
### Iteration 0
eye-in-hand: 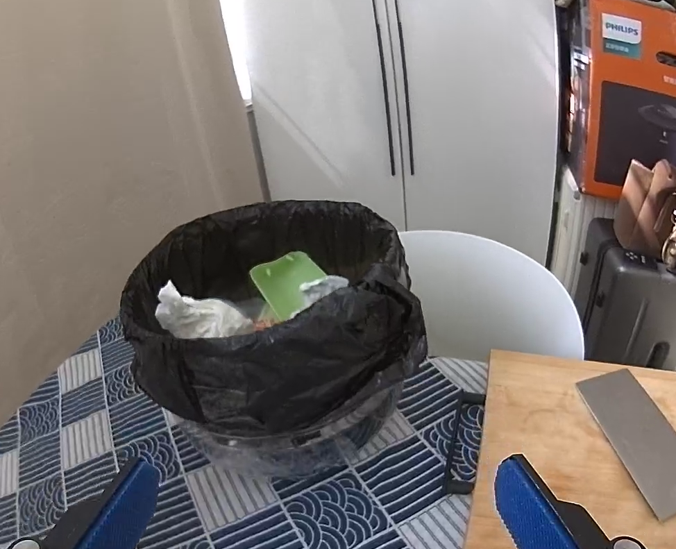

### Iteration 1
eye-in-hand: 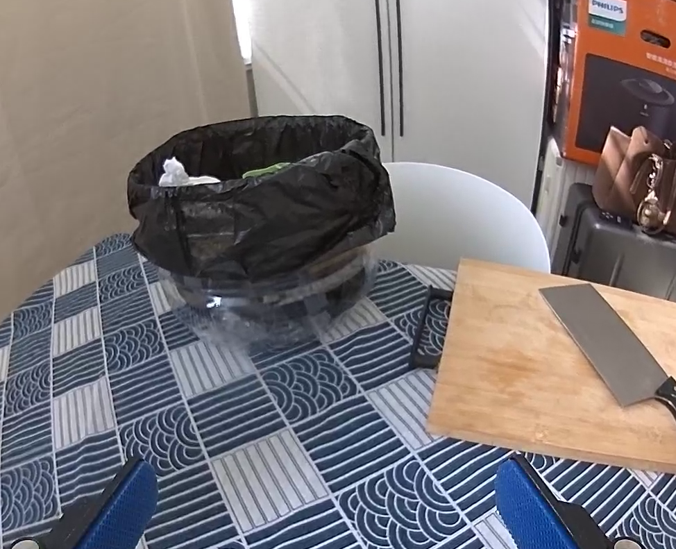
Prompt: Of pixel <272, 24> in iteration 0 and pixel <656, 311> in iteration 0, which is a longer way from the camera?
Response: Pixel <272, 24> in iteration 0

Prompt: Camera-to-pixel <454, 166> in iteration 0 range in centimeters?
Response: 131.9 centimetres

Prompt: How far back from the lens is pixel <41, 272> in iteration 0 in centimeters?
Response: 69.5 centimetres

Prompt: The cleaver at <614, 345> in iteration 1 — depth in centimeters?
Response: 36.9 centimetres

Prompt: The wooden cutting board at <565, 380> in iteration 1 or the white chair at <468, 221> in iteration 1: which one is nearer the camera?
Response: The wooden cutting board

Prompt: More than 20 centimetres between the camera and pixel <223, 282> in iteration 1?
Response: Yep

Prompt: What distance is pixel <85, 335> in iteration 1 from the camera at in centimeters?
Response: 46.1 centimetres

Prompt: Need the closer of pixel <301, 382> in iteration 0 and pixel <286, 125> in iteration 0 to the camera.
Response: Pixel <301, 382> in iteration 0

